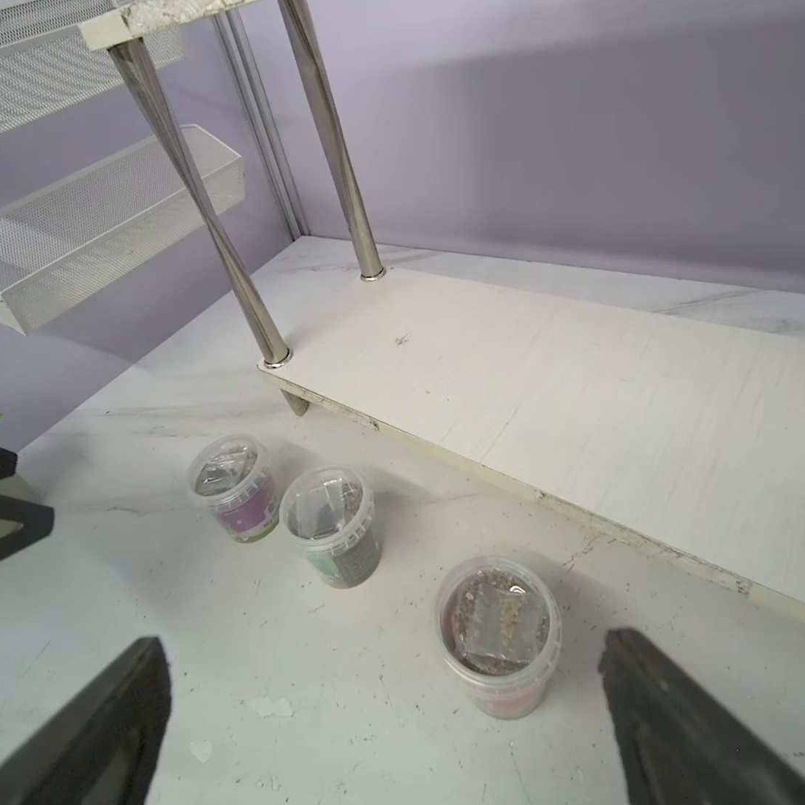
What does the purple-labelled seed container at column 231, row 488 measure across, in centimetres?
6.4 cm, roughly.

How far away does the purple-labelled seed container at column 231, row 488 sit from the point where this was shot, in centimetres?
Approximately 39.4 cm.

